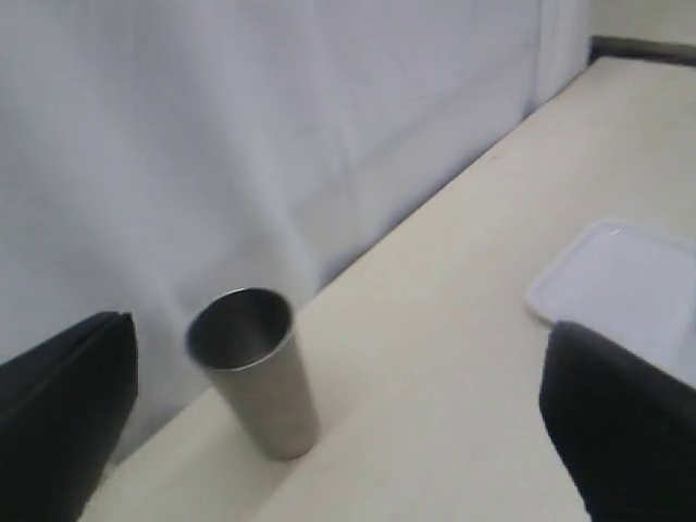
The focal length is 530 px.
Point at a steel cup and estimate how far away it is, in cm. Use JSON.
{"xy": [256, 369], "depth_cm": 39.1}
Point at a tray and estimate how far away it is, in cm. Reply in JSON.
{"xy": [619, 271], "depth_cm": 59.0}
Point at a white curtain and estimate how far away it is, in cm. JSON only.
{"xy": [272, 132], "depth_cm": 53.1}
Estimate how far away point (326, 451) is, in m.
0.481
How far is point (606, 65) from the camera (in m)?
1.019
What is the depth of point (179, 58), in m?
0.435
